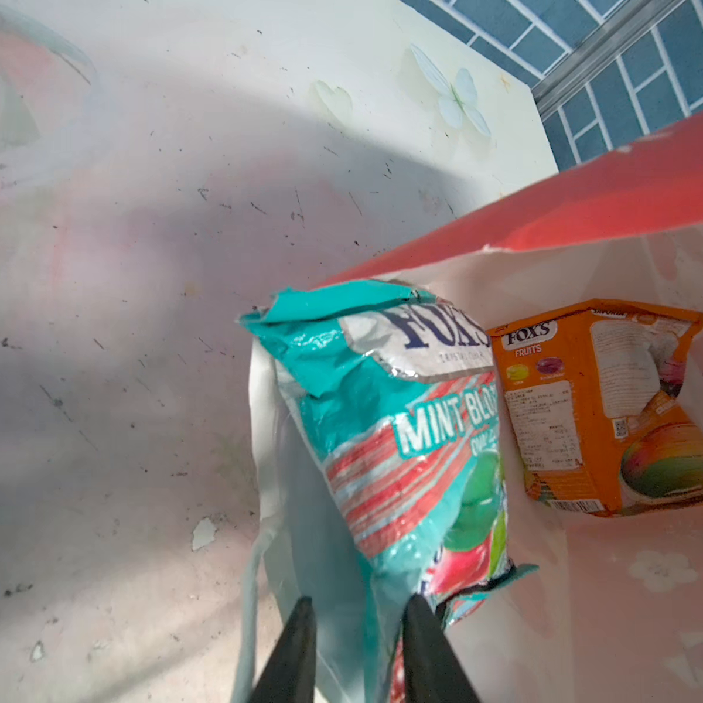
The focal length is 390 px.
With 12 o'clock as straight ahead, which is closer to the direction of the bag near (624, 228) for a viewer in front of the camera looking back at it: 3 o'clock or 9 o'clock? 9 o'clock.
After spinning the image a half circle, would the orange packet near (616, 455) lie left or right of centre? Left.
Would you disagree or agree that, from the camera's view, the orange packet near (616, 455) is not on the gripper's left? Agree.
